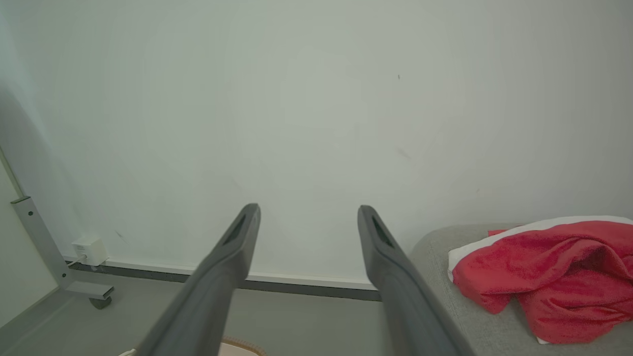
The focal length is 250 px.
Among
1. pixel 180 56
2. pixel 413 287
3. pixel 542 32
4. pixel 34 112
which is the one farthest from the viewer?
pixel 34 112

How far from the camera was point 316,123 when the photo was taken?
56.2 cm

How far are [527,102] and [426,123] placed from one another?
7.27 inches

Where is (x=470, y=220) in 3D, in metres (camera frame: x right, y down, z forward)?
(0.358, 0.099, 0.573)

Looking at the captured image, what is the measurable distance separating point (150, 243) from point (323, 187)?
621mm

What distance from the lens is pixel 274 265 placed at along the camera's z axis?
0.73 meters

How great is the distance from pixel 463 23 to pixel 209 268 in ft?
1.86

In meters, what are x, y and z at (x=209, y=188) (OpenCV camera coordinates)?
(-0.293, 0.029, 0.672)

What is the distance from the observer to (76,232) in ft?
2.75

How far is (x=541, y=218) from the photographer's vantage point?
541mm

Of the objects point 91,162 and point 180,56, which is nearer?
point 180,56

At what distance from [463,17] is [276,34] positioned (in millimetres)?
346

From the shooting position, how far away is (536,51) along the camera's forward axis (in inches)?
17.50

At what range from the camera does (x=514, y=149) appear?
50.6 centimetres

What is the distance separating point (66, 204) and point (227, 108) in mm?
723

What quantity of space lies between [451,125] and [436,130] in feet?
0.10

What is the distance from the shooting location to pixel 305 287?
728 mm

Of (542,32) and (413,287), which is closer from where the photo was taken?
(413,287)

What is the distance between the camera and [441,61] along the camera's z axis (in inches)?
18.90

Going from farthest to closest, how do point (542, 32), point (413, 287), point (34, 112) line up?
point (34, 112)
point (542, 32)
point (413, 287)

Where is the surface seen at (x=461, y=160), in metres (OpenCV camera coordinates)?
(0.308, -0.036, 0.533)

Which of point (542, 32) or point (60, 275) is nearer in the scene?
point (542, 32)

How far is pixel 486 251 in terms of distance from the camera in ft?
0.99
